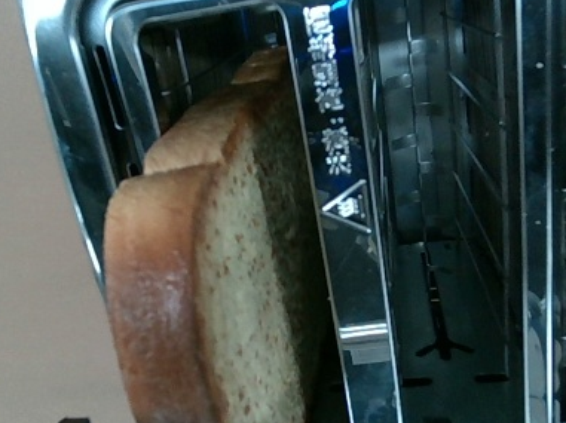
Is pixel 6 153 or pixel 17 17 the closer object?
pixel 17 17

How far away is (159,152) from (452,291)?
0.165 metres

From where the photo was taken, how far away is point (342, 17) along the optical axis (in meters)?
0.131

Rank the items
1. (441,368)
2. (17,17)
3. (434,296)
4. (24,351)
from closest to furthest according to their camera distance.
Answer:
(441,368)
(434,296)
(17,17)
(24,351)

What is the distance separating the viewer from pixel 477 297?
24.5cm

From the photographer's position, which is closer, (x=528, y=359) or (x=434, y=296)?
(x=528, y=359)

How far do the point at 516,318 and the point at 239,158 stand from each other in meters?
0.094

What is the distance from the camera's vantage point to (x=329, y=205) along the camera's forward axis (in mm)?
150

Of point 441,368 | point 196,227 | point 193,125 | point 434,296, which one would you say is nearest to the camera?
point 196,227

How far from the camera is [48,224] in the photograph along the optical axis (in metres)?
0.375

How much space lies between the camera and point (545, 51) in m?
0.129

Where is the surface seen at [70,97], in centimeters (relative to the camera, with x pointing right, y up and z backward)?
(-5.4, 2.9, -14.7)

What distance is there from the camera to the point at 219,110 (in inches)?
6.01

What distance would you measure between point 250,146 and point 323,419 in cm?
9.7

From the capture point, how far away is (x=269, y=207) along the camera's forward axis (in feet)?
0.527

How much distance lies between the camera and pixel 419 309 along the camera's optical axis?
0.807ft

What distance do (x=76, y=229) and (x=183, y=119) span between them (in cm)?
24.7

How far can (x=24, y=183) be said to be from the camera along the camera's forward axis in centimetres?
36.5

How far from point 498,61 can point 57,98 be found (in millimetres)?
112

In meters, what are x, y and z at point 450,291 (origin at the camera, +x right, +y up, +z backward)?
(0.075, -0.036, -0.254)

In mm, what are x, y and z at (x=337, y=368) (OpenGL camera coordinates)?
(18, -52, -190)

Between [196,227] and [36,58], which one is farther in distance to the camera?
[36,58]
